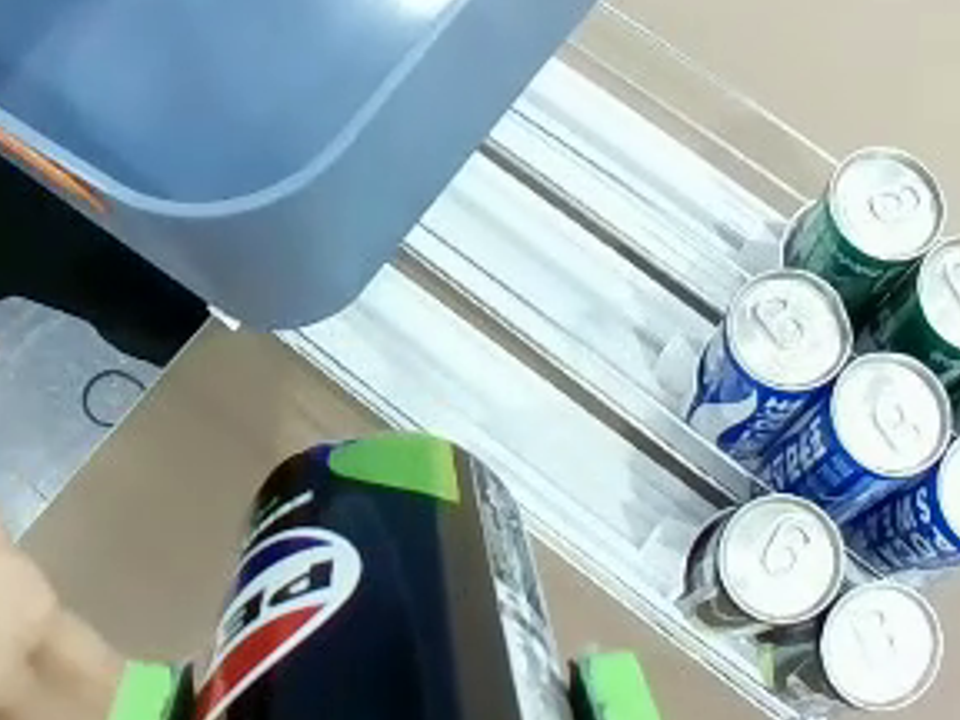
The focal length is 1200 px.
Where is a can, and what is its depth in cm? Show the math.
Location: (778, 348)
Edges: (720, 326), (814, 396)
Apparent size = √((814 - 720)² + (396 - 326)²) = 117 px
Physical size ≈ 4.7 cm
Depth = focal length · physical size / apparent size = 1200 · 4.7 / 117 = 48.2 cm
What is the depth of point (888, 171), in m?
0.48
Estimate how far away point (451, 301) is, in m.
0.62
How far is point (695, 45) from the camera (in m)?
0.66
